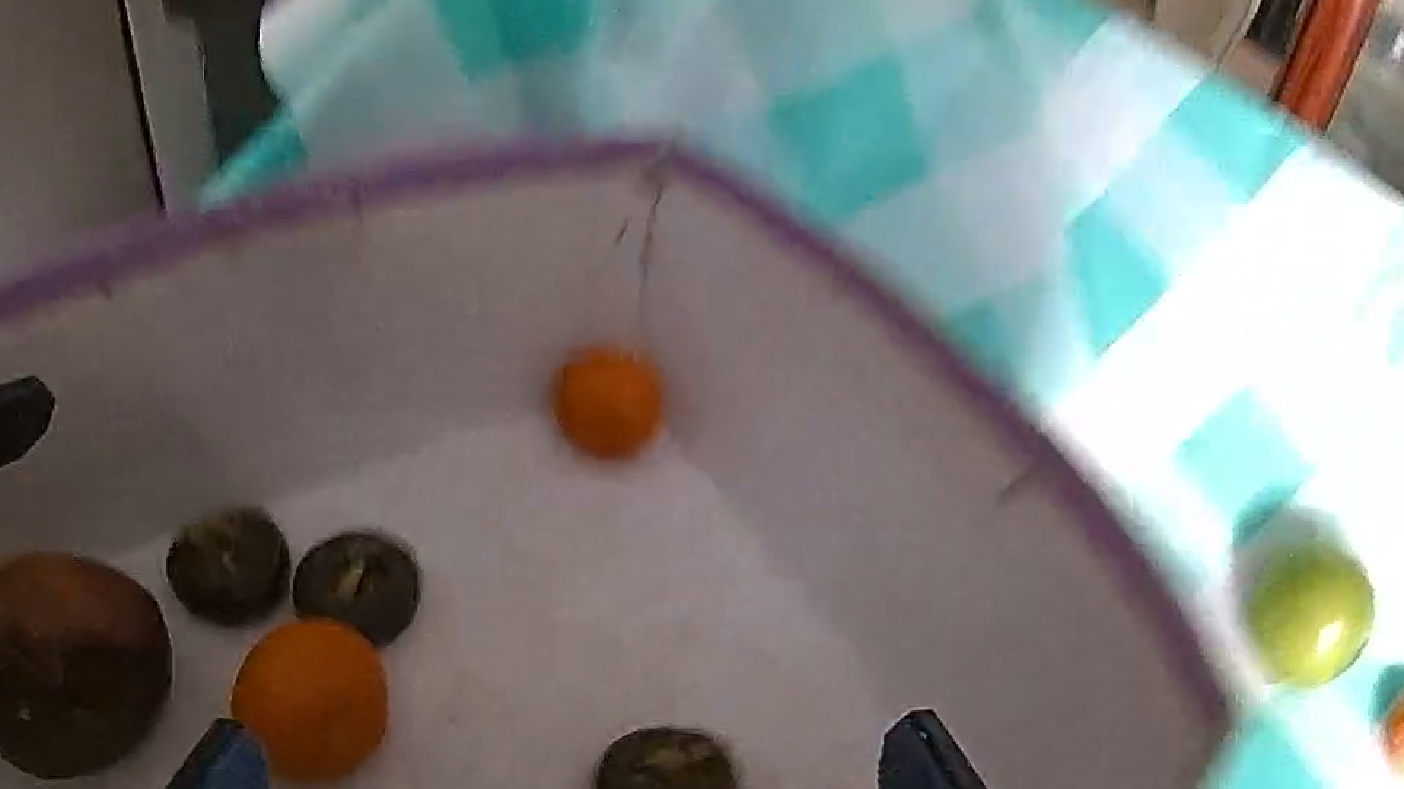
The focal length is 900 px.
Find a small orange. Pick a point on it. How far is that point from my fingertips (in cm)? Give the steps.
Where the fingertips would meet: pixel (587, 741), depth ≈ 12.9 cm
Small orange: pixel (309, 689), depth ≈ 22.3 cm
Ahead = object depth - fingertip depth = 22.3 - 12.9 = 9.4 cm
Right of the fingertips ≈ -7.1 cm
Down from the fingertips ≈ 1.4 cm
Straight-line distance = √(ahead² + right² + down²) = √(9.4² + (-7.1)² + 1.4²) = 11.9 cm
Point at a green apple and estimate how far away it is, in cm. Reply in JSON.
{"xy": [1314, 597], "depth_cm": 26.7}
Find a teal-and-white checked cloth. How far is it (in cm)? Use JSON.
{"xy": [1200, 293], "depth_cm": 33.5}
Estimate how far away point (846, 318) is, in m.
0.245
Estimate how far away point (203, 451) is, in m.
0.283
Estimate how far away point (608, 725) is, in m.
0.264
